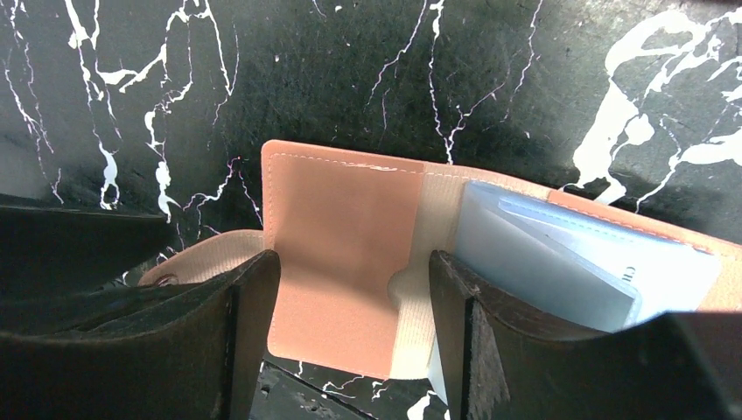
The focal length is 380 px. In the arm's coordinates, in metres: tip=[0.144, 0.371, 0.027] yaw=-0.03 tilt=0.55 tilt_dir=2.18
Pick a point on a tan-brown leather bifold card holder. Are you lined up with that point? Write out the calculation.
Tan-brown leather bifold card holder: at (361, 209)
Spot straight below the gripper: (352, 257)
Offset right in the image ≈ 0.003 m
Offset up in the image ≈ 0.020 m
Image right, in the arm's axes = (cos(yaw), sin(yaw)) = (cos(-0.03), sin(-0.03)) = (1.000, -0.030)
Image up, in the arm's axes = (-sin(yaw), cos(yaw)) = (0.030, 1.000)
Move = offset right * image right + offset up * image up = 0.003 * (1.000, -0.030) + 0.020 * (0.030, 1.000) = (0.004, 0.020) m
New position = tip + move = (0.144, 0.371) + (0.004, 0.020) = (0.148, 0.391) m
Distance to move = sqrt(0.004^2 + 0.020^2) = 0.02040 m
Lined up (within 0.02 m)? 0.02040 >= 0.02, so no
